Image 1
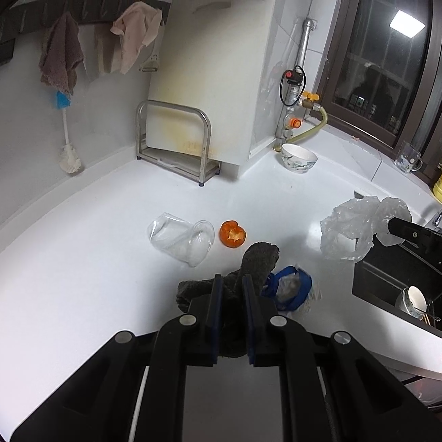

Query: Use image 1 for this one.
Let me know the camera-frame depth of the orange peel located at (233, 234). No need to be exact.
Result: 13 inches
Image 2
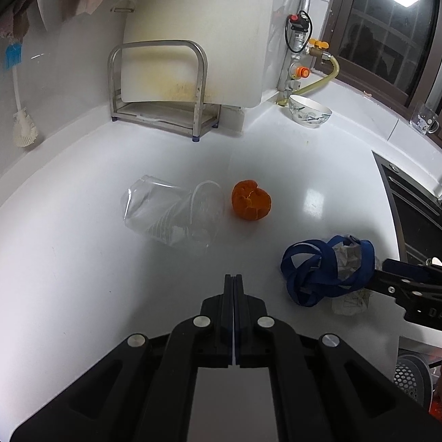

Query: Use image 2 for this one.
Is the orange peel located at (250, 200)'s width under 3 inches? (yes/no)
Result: Yes
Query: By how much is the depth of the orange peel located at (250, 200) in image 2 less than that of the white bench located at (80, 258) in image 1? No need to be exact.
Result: 2 inches
